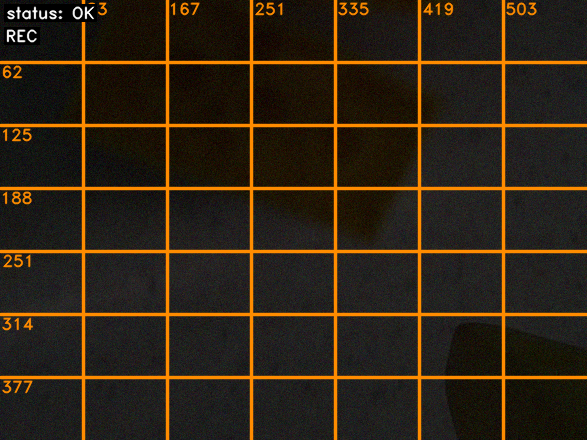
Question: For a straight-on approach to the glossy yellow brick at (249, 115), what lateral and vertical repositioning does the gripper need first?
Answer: To point right at the glossy yellow brick at (249, 115), I need to shift 0.005 m right and 0.025 m up.

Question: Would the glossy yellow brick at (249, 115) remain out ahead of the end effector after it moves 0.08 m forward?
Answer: No

